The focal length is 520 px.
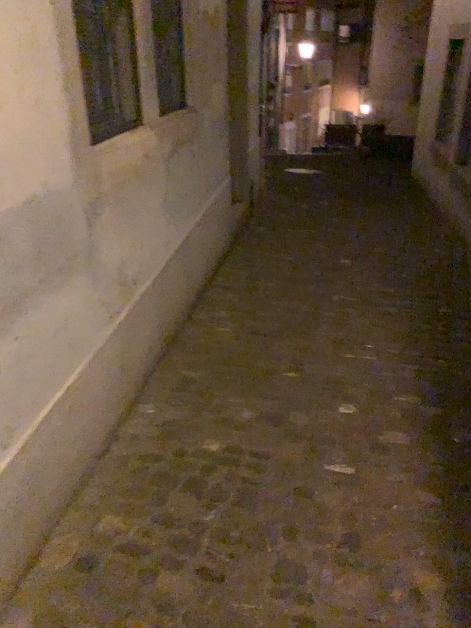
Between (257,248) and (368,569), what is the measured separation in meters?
3.37

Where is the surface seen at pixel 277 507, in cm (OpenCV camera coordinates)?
(14, 66, 173)

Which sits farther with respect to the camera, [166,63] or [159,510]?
[166,63]

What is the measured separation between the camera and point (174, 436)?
207 cm

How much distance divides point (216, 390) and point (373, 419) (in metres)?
0.71

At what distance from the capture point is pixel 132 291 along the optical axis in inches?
87.5

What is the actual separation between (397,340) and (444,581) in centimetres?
155

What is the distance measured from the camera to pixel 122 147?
2.05 meters

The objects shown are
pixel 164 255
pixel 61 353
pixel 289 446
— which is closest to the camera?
pixel 61 353

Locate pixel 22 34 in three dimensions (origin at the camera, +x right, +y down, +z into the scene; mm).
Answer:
(-529, -680, 1298)

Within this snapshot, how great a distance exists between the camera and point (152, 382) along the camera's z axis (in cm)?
245

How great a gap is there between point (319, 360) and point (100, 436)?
3.90ft

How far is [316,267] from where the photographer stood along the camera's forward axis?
13.4ft

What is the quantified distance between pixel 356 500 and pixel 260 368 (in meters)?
0.95

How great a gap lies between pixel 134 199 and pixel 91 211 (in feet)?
1.52

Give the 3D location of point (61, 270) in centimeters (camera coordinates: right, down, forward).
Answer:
(-52, -11, 157)

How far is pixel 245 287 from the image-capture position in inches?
145

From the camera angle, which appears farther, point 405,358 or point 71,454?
point 405,358

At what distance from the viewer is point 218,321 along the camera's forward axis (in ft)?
10.2

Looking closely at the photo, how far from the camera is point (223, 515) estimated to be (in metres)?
1.69

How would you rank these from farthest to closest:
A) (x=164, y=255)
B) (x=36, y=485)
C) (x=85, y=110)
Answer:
(x=164, y=255), (x=85, y=110), (x=36, y=485)

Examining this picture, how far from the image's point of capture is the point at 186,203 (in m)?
3.07

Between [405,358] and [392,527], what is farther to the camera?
[405,358]
